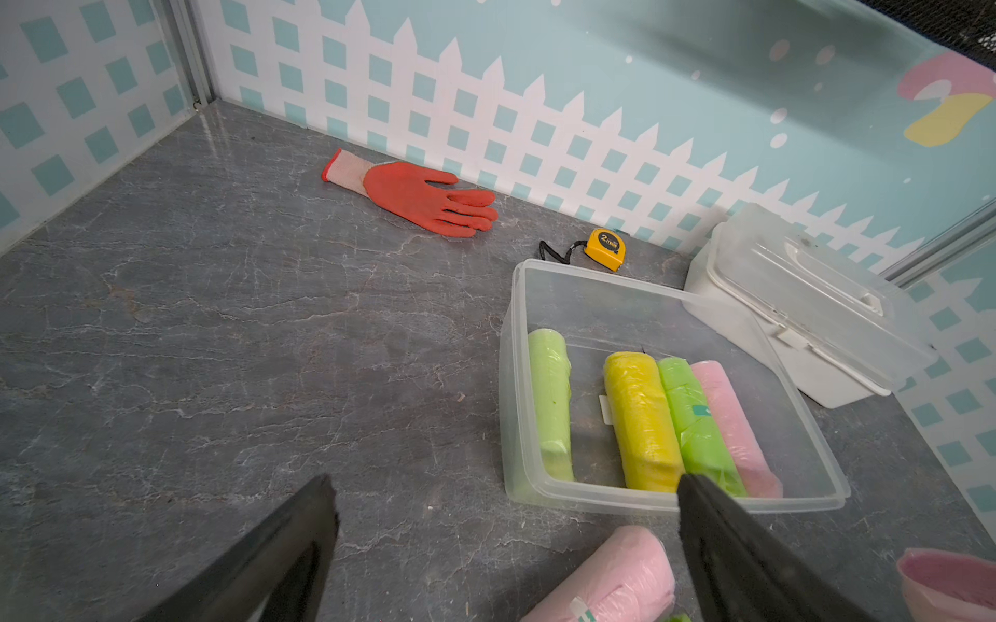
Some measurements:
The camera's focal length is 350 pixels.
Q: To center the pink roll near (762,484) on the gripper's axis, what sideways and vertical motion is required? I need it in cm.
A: right 24.4 cm and down 20.3 cm
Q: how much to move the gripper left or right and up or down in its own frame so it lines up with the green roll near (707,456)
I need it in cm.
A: right 19.0 cm and down 17.8 cm
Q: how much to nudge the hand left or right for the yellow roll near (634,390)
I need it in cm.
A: right 12.9 cm
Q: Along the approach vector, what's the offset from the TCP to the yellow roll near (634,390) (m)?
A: 0.204 m
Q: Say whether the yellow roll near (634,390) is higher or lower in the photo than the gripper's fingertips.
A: higher
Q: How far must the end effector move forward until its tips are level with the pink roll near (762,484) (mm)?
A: 155 mm
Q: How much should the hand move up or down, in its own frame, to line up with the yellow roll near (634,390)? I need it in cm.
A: down 13.7 cm
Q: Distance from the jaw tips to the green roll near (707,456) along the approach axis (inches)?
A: 6.5 in
